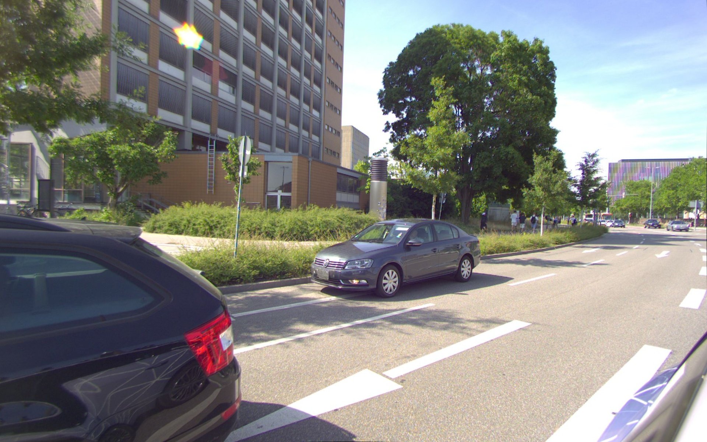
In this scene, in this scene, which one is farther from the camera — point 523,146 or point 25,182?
point 523,146

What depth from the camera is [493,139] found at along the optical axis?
30783 mm

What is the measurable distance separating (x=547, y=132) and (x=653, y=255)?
16481 mm

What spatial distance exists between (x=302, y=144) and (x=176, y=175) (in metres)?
25.4

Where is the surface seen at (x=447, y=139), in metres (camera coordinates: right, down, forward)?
(3.40, -2.55, 12.62)

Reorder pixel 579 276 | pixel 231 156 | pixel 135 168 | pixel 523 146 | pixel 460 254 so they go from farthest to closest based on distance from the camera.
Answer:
pixel 523 146 → pixel 135 168 → pixel 231 156 → pixel 579 276 → pixel 460 254

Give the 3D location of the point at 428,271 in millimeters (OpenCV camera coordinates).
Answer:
(1654, 1095, 7613)

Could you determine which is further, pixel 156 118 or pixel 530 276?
pixel 530 276

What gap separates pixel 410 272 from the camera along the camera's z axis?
724 cm

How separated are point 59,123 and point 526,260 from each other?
45.7 ft

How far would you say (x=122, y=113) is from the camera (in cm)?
653

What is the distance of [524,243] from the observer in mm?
17390

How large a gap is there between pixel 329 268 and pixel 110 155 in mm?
20346

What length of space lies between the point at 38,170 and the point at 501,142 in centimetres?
3466

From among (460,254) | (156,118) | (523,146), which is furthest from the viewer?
(523,146)

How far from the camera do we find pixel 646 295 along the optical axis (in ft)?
24.0

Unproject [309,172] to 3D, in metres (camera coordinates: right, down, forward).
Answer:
(-2.82, -3.02, 26.11)

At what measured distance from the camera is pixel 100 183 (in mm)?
25984

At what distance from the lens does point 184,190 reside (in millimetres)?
26916

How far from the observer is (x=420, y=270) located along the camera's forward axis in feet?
24.4

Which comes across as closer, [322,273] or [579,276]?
[322,273]

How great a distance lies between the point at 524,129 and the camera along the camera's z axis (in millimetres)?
35282

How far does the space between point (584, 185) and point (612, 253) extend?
14868 millimetres
